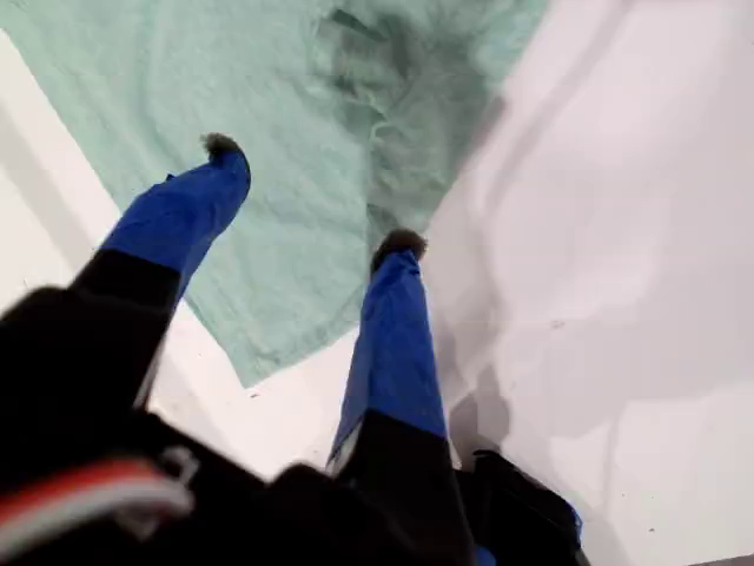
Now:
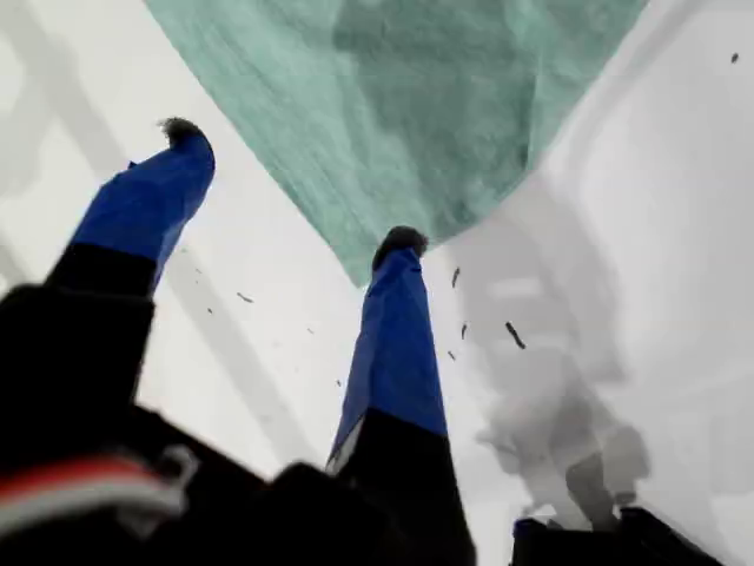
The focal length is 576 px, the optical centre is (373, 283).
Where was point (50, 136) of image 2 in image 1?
out of view
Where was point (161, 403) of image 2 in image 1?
hidden
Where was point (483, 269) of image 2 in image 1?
[343, 232]
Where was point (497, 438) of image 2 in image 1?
hidden
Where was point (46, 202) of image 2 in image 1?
out of view
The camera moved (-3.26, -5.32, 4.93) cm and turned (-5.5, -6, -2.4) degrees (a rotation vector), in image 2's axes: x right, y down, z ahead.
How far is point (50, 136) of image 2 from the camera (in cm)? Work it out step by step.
Same point in image 1: out of view, so can't triangulate
Depth by eye ≈ 33.7 cm
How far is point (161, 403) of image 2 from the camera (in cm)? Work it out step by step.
Same point in image 1: hidden, so can't triangulate
Depth by eye ≈ 41.2 cm
